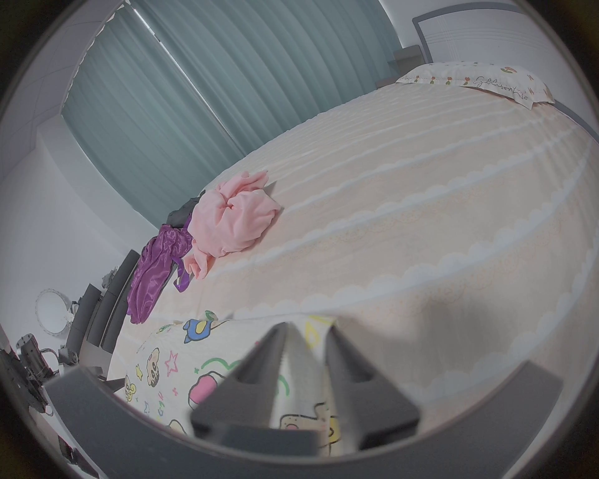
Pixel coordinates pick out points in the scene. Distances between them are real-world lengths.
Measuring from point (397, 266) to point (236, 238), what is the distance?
0.195 metres

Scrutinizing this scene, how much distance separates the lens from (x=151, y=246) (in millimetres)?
382

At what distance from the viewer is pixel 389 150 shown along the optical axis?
0.719 ft

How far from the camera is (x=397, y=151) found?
0.209 meters

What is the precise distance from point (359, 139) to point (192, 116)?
4.984 feet

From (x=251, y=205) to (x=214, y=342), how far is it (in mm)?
178

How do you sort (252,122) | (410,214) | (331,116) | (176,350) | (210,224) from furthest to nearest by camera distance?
(252,122) > (331,116) > (210,224) > (410,214) > (176,350)

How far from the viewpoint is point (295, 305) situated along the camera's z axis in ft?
0.460

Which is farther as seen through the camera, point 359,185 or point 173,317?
point 173,317

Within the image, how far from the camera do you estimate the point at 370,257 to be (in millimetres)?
132

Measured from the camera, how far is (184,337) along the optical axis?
10.1 centimetres

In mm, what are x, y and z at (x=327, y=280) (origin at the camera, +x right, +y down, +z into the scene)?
(25, 36, 141)

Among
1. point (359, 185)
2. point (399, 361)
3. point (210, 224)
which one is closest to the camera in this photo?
point (399, 361)

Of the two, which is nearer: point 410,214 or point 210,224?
point 410,214

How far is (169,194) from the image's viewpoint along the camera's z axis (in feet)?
4.997

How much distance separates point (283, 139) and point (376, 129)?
0.594 m

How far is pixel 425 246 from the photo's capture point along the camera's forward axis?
0.366 ft

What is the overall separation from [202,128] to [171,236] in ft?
4.234

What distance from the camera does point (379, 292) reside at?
0.111 meters

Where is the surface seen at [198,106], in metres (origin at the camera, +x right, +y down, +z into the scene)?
(-0.841, -1.114, 0.960)

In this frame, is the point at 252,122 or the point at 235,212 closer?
the point at 235,212

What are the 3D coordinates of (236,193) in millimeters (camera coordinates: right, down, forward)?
(-117, -88, 287)

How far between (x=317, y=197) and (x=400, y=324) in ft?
0.625
